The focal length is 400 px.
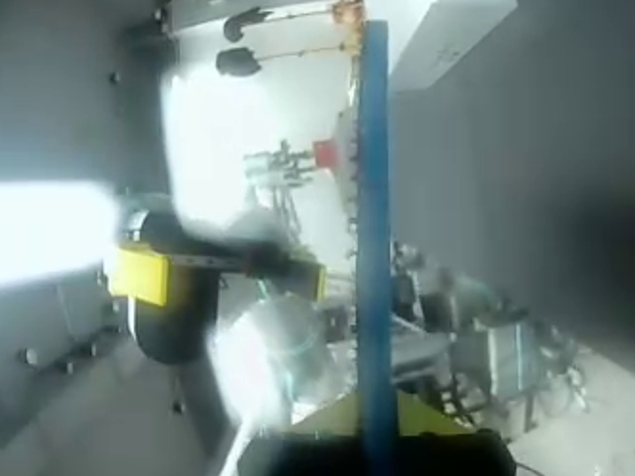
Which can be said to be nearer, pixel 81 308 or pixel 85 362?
pixel 85 362

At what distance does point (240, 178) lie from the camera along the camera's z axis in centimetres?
172.5

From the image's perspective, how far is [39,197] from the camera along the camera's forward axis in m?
2.748

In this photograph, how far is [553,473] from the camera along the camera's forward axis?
1726 millimetres

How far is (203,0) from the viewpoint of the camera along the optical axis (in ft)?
14.791

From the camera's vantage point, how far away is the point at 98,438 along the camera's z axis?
9.304 ft

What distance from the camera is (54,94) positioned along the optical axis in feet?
9.278

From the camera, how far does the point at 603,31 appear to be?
245 millimetres

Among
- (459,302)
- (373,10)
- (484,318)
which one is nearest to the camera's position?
(373,10)

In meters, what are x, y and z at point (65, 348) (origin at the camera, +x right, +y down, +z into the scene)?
(-2.249, 0.931, 2.963)

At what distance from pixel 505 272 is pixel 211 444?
17.848 ft

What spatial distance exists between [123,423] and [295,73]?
13.862 ft

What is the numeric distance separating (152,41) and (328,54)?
7.450 feet

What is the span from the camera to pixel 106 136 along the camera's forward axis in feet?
12.318

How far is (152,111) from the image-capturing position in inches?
181.93

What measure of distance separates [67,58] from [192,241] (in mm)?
3848

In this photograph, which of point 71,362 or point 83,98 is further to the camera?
point 83,98

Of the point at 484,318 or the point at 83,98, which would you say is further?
the point at 83,98

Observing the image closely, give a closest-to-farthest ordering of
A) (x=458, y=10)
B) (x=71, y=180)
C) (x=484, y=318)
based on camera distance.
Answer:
(x=458, y=10), (x=484, y=318), (x=71, y=180)

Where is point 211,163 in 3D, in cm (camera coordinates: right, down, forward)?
(-127.9, -87.7, 466.1)

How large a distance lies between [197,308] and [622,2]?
410 mm

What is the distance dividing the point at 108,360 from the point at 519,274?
11.905ft

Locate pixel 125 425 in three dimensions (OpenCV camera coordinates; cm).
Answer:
(-192.0, 175.1, 328.9)
